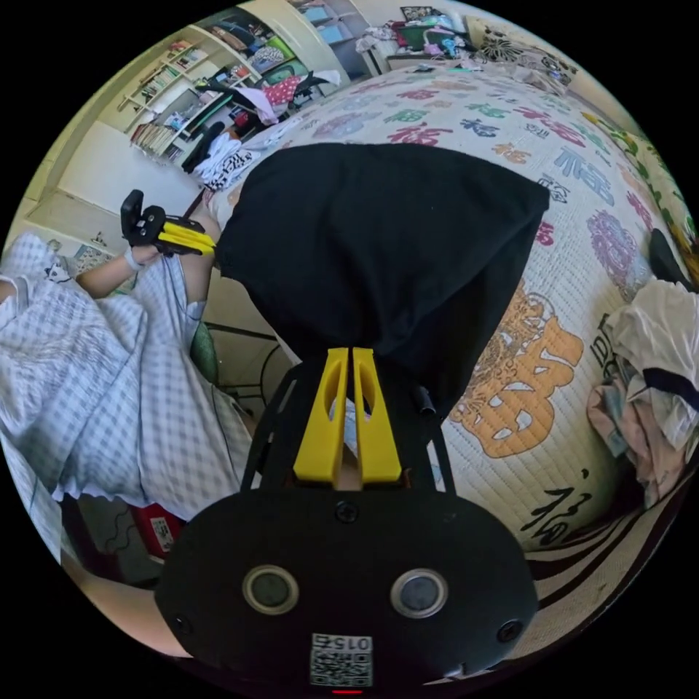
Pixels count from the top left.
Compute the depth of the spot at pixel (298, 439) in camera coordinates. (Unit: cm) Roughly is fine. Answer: 7 cm
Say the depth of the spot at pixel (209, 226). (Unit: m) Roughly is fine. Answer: 0.38 m
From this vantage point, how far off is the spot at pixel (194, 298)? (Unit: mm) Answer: 349 mm
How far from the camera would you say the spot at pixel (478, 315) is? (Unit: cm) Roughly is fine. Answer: 15 cm
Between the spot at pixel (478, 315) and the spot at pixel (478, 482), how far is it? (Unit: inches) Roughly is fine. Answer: 6 in
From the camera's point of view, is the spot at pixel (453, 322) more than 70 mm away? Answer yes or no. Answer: yes
